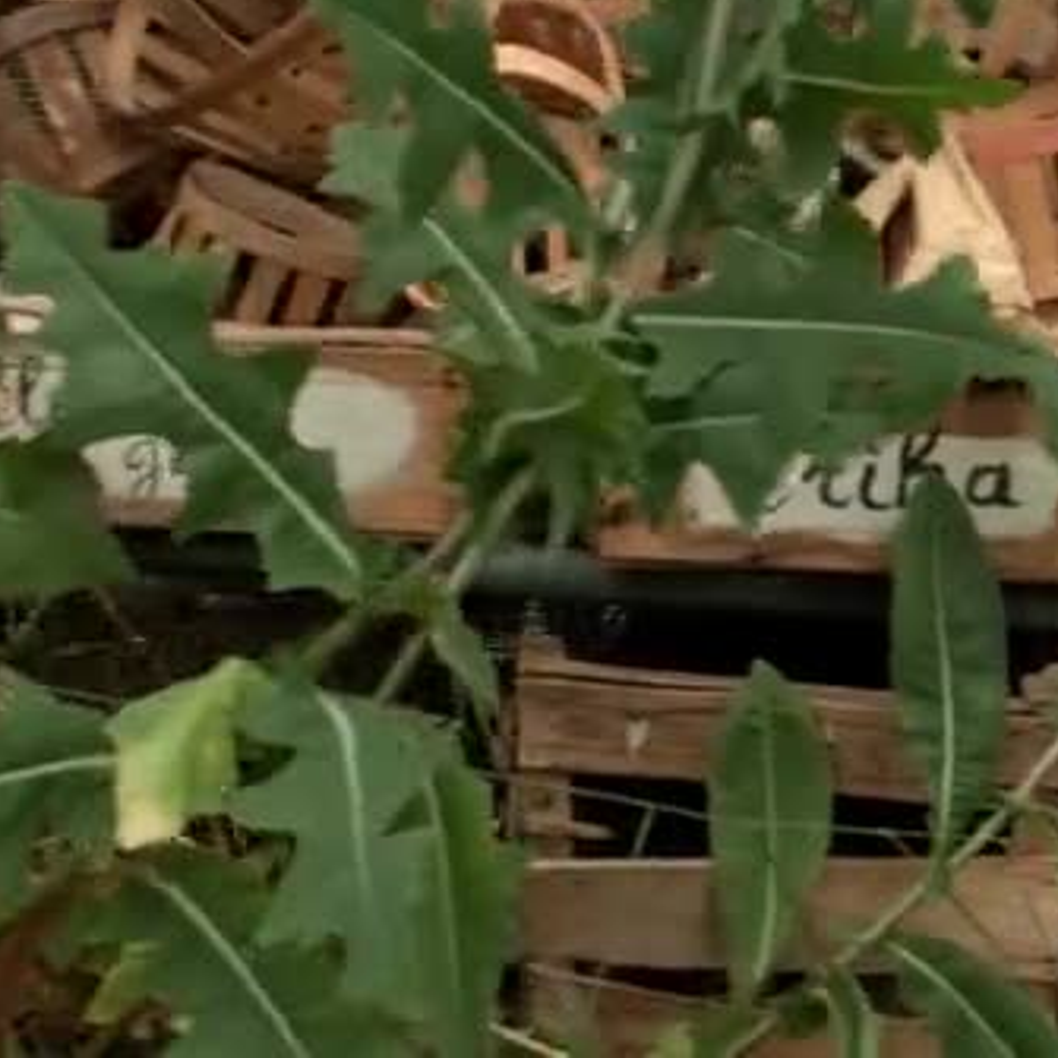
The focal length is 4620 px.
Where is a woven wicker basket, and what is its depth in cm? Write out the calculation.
Position in the image: (273, 251)
Edge pixels: (181, 191), (396, 323)
Size in the image = √((396 − 181)² + (323 − 191)²) = 252 px
Real size ≈ 12.8 cm
Distance from the camera = focal length × real size / size in the image = 4620 × 12.8 / 252 = 234.7 cm
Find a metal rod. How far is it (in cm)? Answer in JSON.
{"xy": [686, 592], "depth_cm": 226.8}
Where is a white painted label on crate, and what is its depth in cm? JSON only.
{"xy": [150, 462], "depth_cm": 227.7}
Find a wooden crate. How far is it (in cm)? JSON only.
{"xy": [971, 462], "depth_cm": 223.7}
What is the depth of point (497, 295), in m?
2.021
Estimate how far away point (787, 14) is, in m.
2.015
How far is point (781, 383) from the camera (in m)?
2.041
